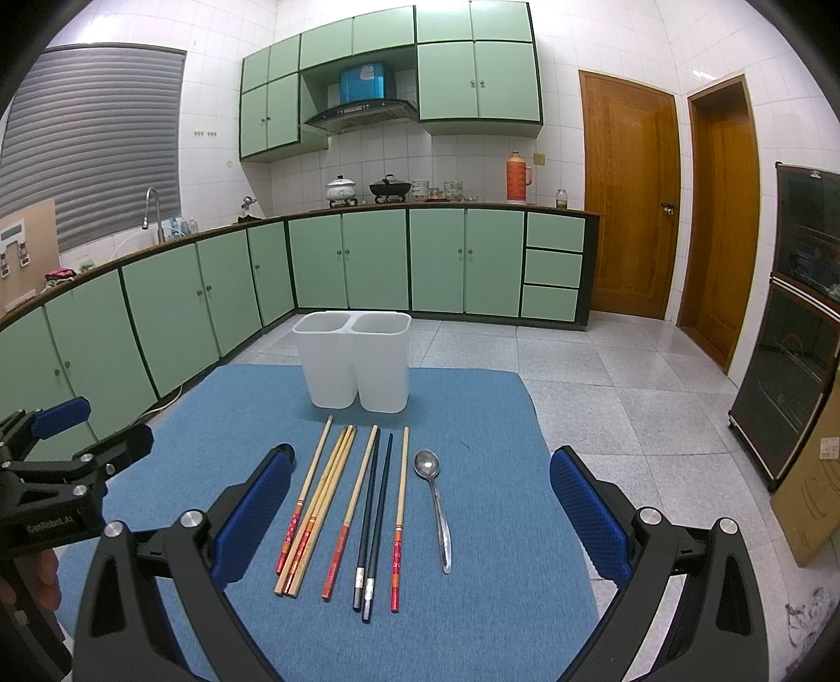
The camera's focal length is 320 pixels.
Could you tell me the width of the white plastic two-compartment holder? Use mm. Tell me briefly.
Looks like 144 mm.
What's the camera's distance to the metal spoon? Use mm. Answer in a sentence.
The depth is 339 mm.
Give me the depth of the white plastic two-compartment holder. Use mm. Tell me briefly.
400 mm or so.
